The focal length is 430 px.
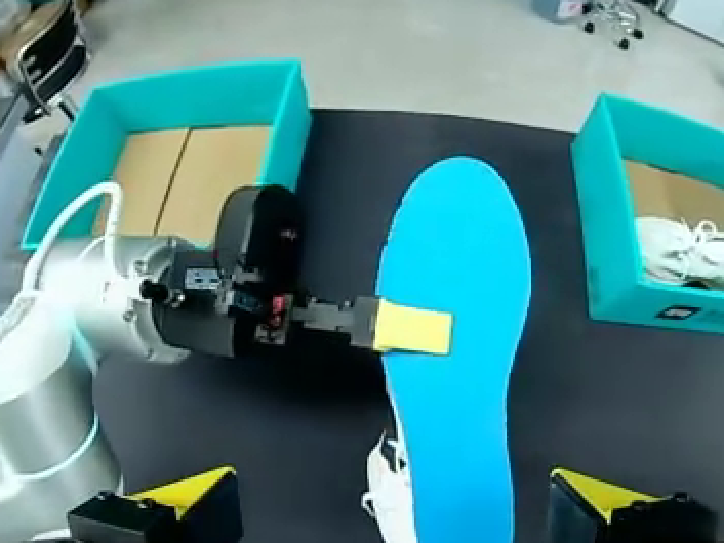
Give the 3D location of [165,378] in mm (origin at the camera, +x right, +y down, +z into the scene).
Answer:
(-271, 138, 533)

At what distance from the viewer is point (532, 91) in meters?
1.72

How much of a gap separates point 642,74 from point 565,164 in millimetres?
1880

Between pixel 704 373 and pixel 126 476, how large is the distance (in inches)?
33.71

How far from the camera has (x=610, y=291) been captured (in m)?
0.47

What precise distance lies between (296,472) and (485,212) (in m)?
0.40

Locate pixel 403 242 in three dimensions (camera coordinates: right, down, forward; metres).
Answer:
(0.021, -0.015, 0.227)

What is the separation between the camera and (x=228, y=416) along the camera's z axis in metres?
0.51

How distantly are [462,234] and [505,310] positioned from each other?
46 millimetres

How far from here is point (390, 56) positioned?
71.72 inches

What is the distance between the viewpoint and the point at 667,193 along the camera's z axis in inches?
23.29

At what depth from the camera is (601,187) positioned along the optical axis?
0.51 metres

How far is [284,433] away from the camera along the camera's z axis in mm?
498

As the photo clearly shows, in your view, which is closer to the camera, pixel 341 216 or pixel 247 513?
pixel 247 513

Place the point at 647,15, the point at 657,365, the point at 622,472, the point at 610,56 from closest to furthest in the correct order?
the point at 622,472 < the point at 657,365 < the point at 610,56 < the point at 647,15

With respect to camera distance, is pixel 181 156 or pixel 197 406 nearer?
pixel 197 406

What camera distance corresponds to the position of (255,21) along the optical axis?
200.3 cm

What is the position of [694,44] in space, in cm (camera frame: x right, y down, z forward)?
(213.8, -162.5, 194.1)

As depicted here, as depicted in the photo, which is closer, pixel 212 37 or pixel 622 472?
pixel 622 472

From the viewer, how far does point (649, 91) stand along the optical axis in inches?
68.43

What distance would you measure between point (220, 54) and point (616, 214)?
205.8 cm

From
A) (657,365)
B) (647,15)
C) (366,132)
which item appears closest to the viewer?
(657,365)

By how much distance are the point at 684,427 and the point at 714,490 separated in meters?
0.13
